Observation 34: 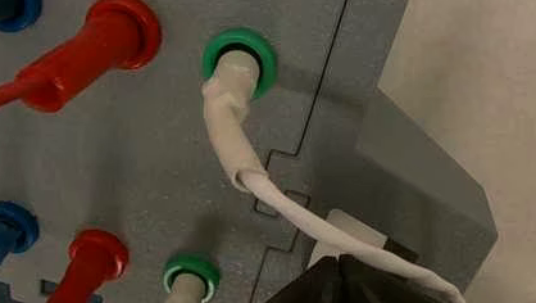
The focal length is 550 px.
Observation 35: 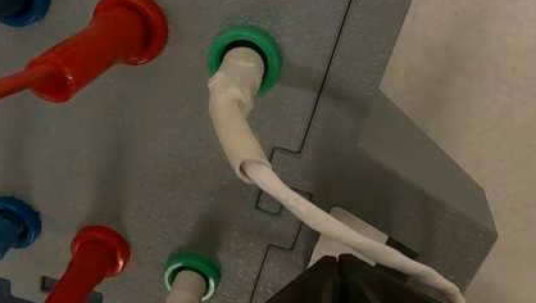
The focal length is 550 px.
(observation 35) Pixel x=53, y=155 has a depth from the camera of 12.4cm.
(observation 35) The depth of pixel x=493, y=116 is 16.6cm.
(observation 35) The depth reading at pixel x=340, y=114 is 10.6cm.
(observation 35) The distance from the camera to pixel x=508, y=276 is 18.7cm.
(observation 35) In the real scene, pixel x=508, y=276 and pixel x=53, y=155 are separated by 15.4cm, point to point.
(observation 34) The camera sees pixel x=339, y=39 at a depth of 9.8cm.
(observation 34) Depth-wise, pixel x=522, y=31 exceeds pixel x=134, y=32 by 4.5cm.
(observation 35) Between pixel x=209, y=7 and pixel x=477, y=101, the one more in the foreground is pixel x=209, y=7.
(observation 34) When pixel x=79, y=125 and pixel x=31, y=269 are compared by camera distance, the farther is pixel x=31, y=269.
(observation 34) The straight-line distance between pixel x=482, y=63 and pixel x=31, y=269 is 13.2cm.
